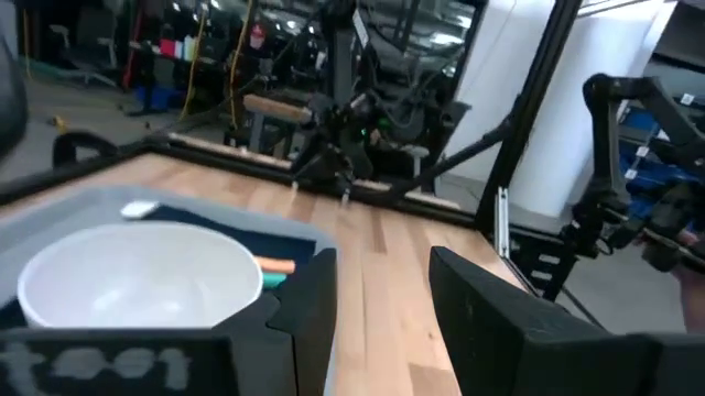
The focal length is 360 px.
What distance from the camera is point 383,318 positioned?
1.357 ft

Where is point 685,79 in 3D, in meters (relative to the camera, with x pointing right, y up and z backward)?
(3.453, 1.274, -3.689)

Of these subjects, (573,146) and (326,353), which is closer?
(326,353)

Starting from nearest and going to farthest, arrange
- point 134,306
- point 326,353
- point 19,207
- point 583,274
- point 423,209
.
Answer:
1. point 326,353
2. point 134,306
3. point 19,207
4. point 423,209
5. point 583,274

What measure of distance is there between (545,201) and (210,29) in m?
4.07

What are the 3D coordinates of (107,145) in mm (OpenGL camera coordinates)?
(-426, 96, -609)

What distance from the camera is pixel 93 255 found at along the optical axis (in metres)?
0.27

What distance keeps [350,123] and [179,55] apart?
386.0 centimetres

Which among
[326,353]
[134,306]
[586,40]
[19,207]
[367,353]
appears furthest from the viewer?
[586,40]

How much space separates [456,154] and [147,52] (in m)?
4.03

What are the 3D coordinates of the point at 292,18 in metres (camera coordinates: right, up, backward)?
(-0.638, 1.877, -3.626)

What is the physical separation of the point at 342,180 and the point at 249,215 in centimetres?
27.2

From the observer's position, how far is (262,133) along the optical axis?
2.22 metres

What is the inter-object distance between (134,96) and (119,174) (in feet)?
13.61

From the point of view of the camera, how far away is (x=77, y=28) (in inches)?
147.78

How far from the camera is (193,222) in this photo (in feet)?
1.61

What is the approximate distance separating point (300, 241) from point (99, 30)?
4.58m

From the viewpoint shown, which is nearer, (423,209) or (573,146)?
(423,209)

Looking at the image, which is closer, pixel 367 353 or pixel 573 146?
pixel 367 353

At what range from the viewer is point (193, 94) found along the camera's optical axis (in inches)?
151.60

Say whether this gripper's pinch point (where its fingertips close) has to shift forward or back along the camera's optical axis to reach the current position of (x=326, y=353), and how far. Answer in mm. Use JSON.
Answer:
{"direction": "back", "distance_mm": 25}

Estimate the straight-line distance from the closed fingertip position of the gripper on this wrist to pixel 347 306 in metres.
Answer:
0.33

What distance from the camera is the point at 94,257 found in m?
0.27

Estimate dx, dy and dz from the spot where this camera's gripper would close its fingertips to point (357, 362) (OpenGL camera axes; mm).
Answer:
(-8, -134, -229)

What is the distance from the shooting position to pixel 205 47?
3716mm

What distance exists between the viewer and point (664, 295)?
3.11m

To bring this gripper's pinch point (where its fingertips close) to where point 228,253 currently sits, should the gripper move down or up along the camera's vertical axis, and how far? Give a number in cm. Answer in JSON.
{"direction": "down", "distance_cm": 2.9}
